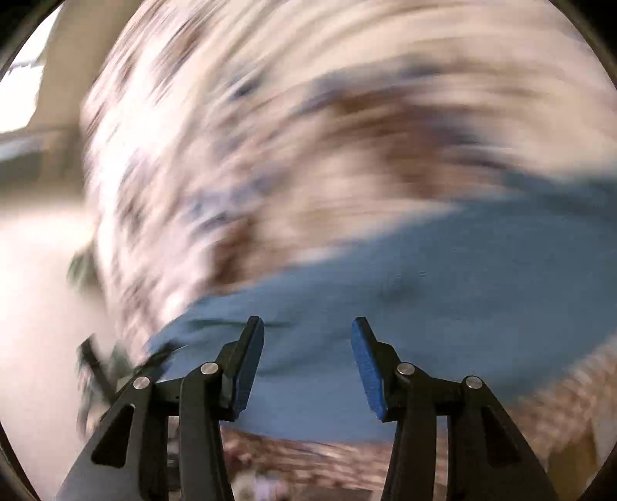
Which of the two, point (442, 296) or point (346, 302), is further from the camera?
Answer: Point (346, 302).
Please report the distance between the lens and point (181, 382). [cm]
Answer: 6.6 centimetres.
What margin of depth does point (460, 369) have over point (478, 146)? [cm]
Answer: 2.8 centimetres.
